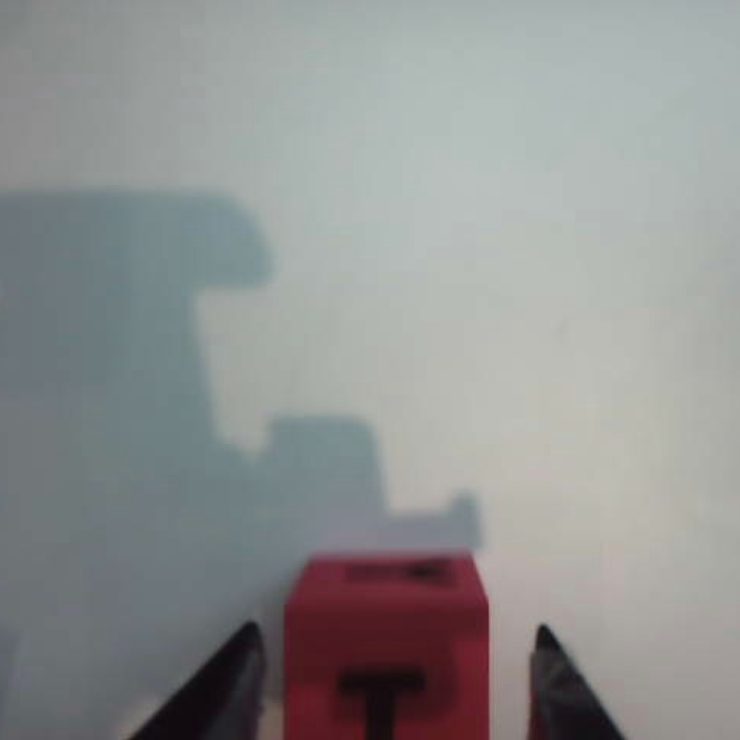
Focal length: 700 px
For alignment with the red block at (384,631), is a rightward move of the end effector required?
no
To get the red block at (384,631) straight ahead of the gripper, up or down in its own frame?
Down.
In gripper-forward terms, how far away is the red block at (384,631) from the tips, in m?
Approx. 0.054 metres.
